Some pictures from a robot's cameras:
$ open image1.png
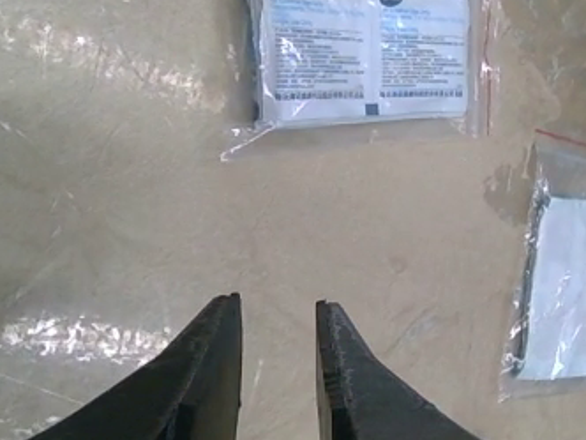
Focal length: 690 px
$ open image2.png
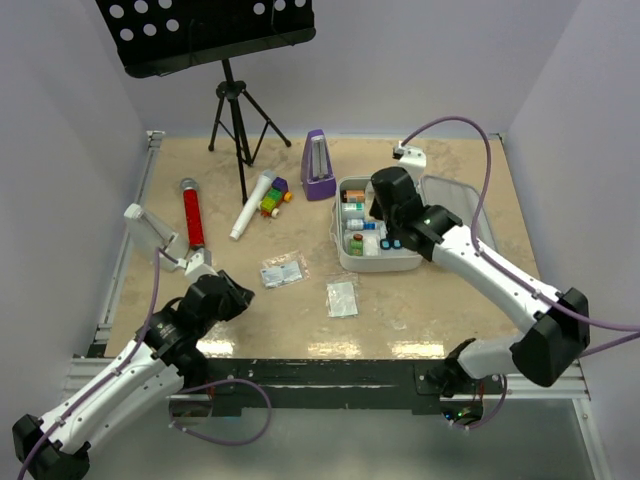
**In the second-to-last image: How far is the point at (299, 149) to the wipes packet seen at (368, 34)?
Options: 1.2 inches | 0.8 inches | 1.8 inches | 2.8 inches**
1.8 inches

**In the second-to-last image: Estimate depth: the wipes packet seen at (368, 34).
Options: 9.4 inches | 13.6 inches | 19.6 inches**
9.4 inches

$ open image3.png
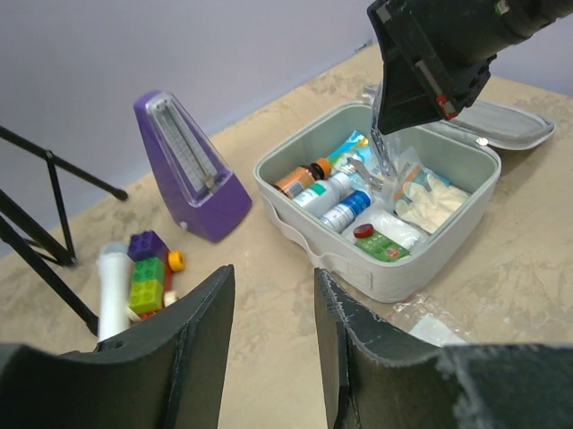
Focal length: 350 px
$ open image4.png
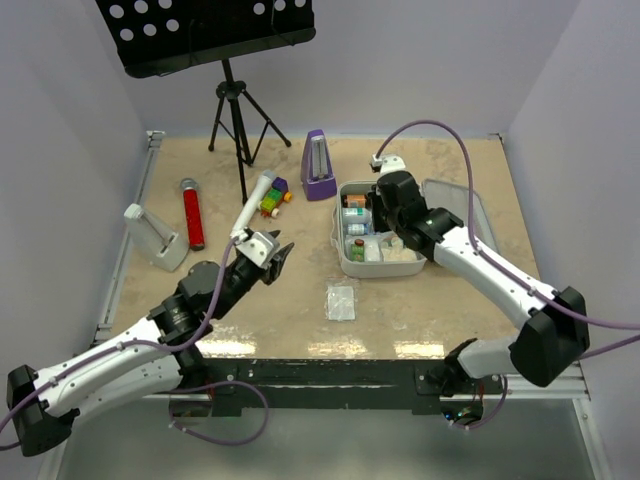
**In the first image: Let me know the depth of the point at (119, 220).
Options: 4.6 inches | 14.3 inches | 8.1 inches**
8.1 inches

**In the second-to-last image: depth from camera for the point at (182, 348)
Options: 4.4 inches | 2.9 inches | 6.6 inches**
2.9 inches

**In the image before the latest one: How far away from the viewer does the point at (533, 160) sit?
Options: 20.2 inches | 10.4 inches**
20.2 inches

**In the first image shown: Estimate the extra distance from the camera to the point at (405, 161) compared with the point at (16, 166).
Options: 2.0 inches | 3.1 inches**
3.1 inches

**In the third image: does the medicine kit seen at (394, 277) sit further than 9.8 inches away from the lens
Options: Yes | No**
Yes

